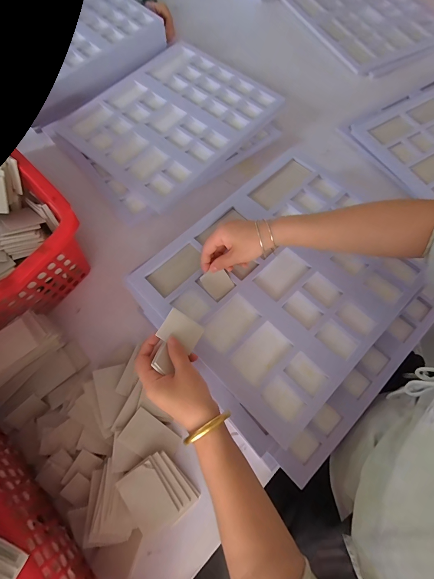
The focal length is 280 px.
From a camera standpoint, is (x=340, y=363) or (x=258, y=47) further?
(x=258, y=47)

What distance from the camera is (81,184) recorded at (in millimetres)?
638

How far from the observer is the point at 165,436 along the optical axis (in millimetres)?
435

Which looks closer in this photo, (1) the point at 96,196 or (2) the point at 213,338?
(2) the point at 213,338

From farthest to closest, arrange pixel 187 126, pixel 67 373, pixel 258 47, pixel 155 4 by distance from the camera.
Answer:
pixel 258 47
pixel 155 4
pixel 187 126
pixel 67 373

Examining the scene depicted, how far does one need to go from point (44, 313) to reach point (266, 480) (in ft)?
1.53

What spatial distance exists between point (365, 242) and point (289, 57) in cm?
92.3

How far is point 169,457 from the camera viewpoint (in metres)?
0.43

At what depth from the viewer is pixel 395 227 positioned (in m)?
0.35

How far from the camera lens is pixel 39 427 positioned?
44.5 cm

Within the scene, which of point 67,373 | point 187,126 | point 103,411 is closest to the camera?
point 103,411

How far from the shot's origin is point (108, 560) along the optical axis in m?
0.39

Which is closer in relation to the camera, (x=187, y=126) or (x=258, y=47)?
(x=187, y=126)

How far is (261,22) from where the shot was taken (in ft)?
3.10

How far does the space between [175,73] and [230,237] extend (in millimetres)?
580

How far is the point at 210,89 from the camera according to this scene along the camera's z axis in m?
0.69

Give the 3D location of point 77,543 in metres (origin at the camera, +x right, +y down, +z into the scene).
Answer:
(-0.196, 0.356, 0.393)

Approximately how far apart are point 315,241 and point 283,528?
0.35m

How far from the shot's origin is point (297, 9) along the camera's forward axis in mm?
854

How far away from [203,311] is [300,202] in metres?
0.28

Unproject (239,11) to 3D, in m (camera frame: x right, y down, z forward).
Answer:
(0.078, -0.946, 0.956)

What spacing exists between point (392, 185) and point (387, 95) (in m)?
0.33

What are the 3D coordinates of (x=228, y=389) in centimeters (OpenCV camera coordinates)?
(1.7, 14.4, 40.2)
